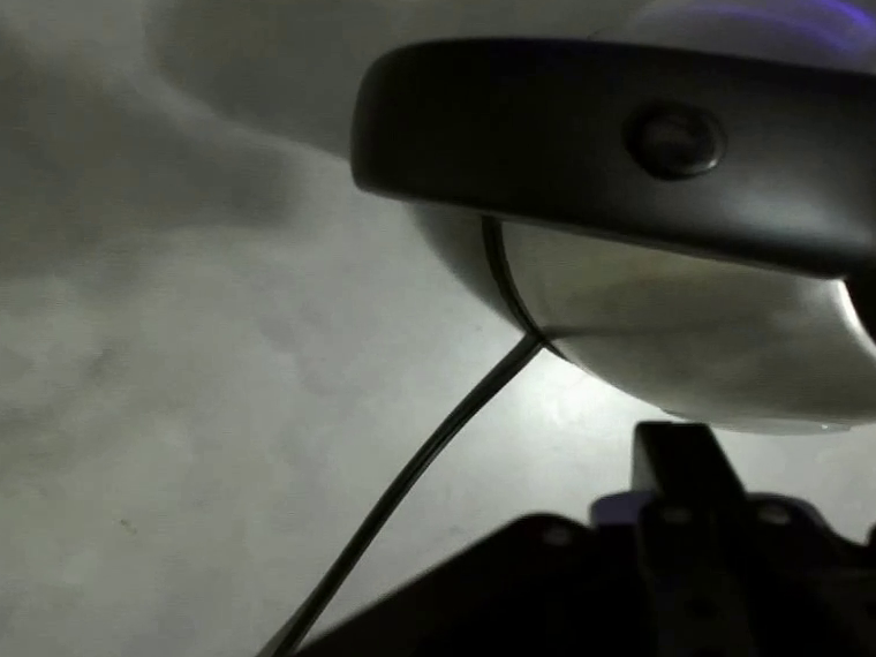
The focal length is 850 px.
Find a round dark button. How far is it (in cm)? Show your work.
Location: (678, 142)
Opposite edges: (627, 141), (724, 141)
Size in the image = 724 - 627 = 97 px
Real size ≈ 1.9 cm
Distance from the camera = focal length * real size / size in the image = 850 * 1.9 / 97 = 16.6 cm
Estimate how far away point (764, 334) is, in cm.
21.0
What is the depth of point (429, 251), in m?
0.38
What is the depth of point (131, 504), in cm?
37.4
